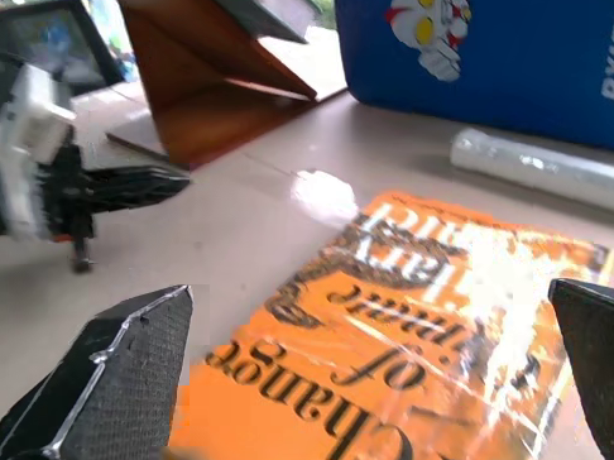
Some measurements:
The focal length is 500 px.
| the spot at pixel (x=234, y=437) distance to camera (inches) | 7.4 |
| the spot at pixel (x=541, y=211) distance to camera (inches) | 12.3 |
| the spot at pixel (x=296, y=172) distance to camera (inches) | 15.6 |
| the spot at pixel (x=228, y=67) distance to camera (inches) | 20.9 |
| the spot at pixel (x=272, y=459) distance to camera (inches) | 7.1 |
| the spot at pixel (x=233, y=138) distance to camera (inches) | 17.7 |
